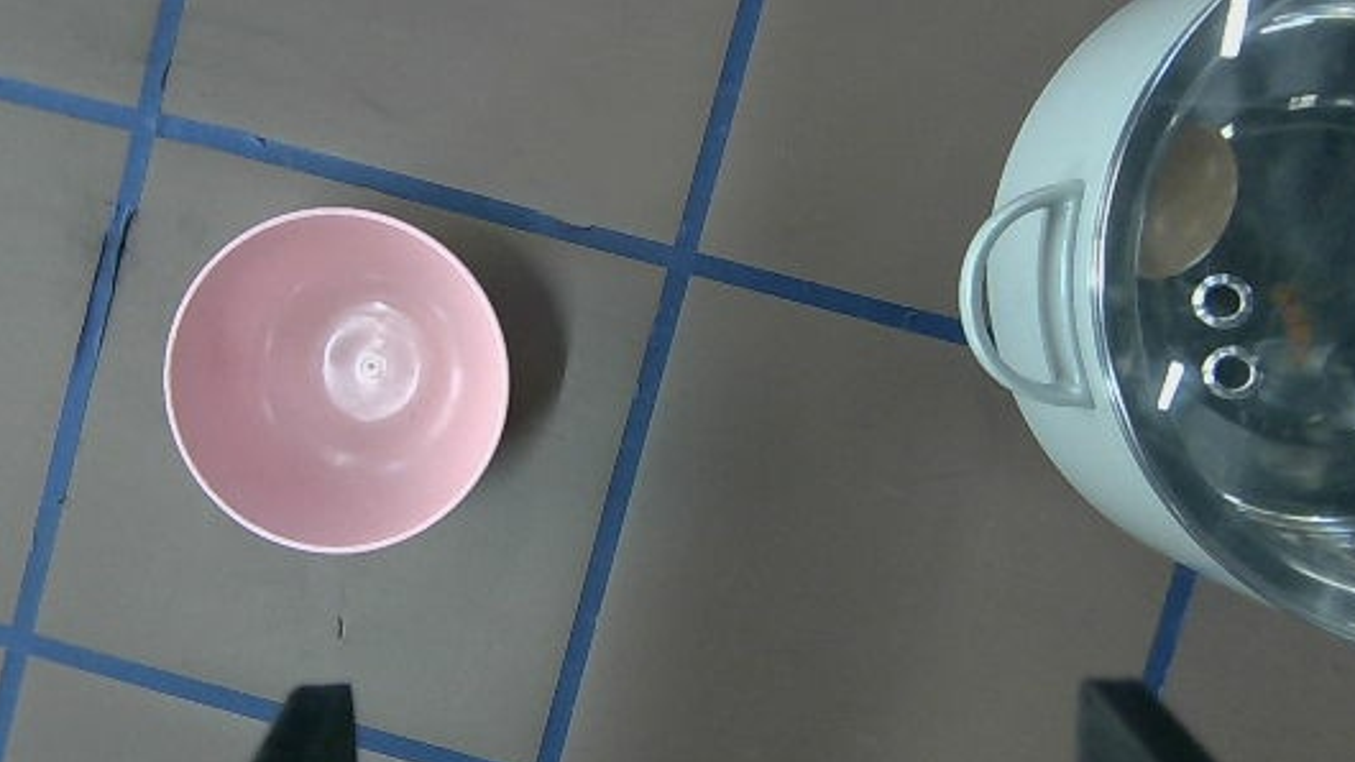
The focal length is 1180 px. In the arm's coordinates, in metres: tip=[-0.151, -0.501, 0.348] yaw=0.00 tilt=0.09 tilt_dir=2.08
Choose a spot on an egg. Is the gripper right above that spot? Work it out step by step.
Egg: pixel (1184, 195)
Spot straight below the gripper: (684, 397)
Gap right in the image ≈ 0.179 m
Gap up in the image ≈ 0.080 m
Image right, in the arm's axes = (cos(yaw), sin(yaw)) = (cos(0.00), sin(0.00)) = (1.000, 0.000)
Image up, in the arm's axes = (-sin(yaw), cos(yaw)) = (0.000, 1.000)
Move = gap right × image right + gap up × image up = 0.179 × (1.000, 0.000) + 0.080 × (0.000, 1.000) = (0.179, 0.080) m
New position = tip + move = (-0.151, -0.501) + (0.179, 0.080) = (0.028, -0.421) m
Length of the move = √(0.179² + 0.080²) = 0.196 m
Lined up (within 0.02 m)? 0.196 ≥ 0.02, so no
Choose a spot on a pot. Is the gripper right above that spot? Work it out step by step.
Pot: pixel (1044, 195)
Spot straight below the gripper: (684, 397)
Gap right in the image ≈ 0.116 m
Gap up in the image ≈ 0.079 m
Image right, in the arm's axes = (cos(yaw), sin(yaw)) = (cos(0.00), sin(0.00)) = (1.000, 0.000)
Image up, in the arm's axes = (-sin(yaw), cos(yaw)) = (0.000, 1.000)
Move = gap right × image right + gap up × image up = 0.116 × (1.000, 0.000) + 0.079 × (0.000, 1.000) = (0.116, 0.079) m
New position = tip + move = (-0.151, -0.501) + (0.116, 0.079) = (-0.035, -0.422) m
Length of the move = √(0.116² + 0.079²) = 0.140 m
Lined up (within 0.02 m)? 0.140 ≥ 0.02, so no
